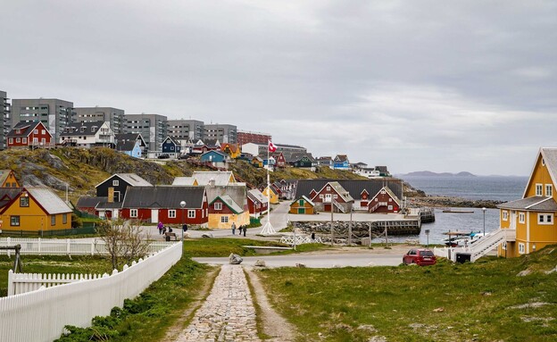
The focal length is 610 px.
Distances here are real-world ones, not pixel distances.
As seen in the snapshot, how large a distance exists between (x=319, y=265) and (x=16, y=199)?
3982cm

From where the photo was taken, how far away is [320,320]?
1966 centimetres

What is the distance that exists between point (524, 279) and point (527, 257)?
37.6 feet

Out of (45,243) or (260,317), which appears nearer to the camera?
(260,317)

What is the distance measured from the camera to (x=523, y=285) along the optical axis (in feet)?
78.4

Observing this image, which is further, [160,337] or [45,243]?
[45,243]

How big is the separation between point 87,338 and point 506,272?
2371 centimetres

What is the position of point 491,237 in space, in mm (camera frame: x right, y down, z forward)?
(17094, 5304, 48750)

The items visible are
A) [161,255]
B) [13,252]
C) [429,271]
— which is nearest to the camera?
[161,255]

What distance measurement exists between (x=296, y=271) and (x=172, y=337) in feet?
77.7

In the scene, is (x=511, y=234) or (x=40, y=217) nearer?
(x=511, y=234)

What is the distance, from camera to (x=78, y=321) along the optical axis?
52.3 ft

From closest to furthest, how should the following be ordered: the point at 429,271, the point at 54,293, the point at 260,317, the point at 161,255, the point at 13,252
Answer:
1. the point at 54,293
2. the point at 260,317
3. the point at 161,255
4. the point at 429,271
5. the point at 13,252

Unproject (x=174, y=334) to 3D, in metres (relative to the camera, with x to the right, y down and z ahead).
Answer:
(-2.90, 4.56, 16.95)

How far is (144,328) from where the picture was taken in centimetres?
1791

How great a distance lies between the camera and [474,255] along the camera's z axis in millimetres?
47406

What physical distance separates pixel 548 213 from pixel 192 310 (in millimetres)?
34305

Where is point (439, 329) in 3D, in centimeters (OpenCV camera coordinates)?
(440, 433, 1656)

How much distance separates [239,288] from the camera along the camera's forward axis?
95.2 ft

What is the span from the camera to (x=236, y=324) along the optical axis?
61.0ft

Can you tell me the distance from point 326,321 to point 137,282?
8.21 m

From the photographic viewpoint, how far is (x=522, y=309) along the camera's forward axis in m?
17.9

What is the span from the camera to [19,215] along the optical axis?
6888 centimetres
